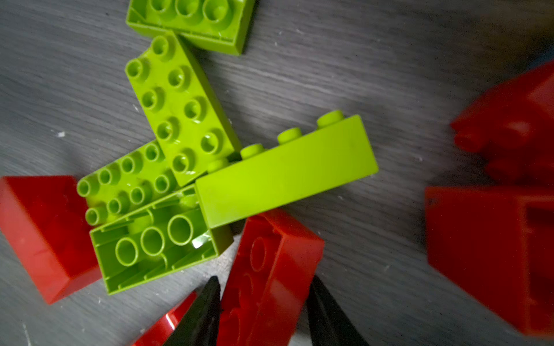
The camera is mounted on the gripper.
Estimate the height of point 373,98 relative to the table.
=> It's 0 millimetres up.
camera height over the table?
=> It's 99 millimetres up.
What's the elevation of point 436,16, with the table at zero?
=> Its height is 0 millimetres.
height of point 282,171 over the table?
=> Its height is 31 millimetres.
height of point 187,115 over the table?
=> It's 21 millimetres up.
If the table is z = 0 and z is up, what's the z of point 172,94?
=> Its height is 19 millimetres.
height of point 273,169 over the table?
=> Its height is 31 millimetres.
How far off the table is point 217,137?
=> Its height is 21 millimetres.
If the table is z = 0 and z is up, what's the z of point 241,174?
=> It's 31 millimetres up.
